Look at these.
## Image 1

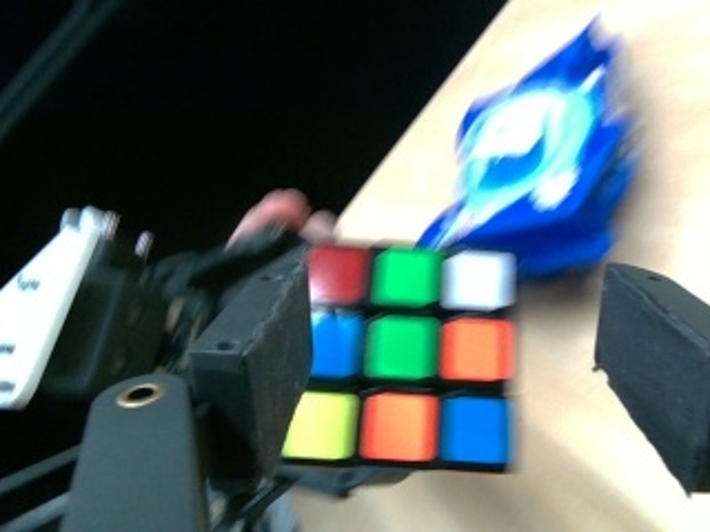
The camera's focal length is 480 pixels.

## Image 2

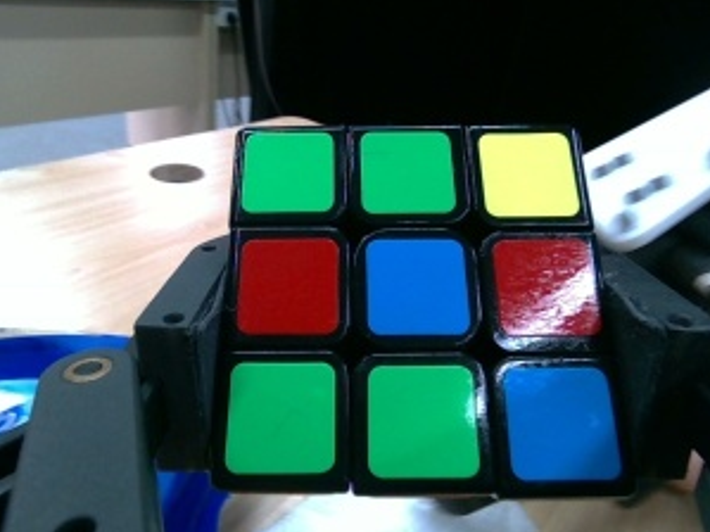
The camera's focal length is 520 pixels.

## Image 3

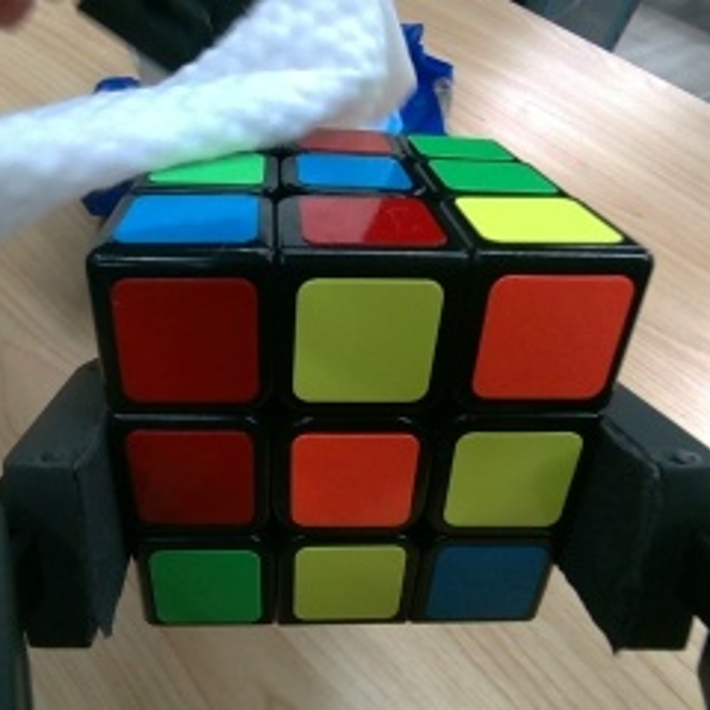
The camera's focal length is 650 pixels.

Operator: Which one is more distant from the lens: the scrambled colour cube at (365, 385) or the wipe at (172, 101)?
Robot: The wipe
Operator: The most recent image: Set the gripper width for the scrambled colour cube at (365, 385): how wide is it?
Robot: Approx. 5.8 cm
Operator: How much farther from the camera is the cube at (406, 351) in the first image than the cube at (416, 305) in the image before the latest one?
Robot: 7.2 cm
